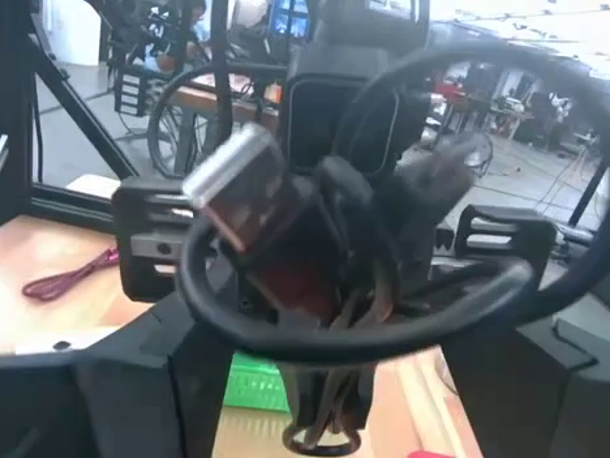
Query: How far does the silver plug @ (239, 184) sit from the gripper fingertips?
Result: 4.5 cm
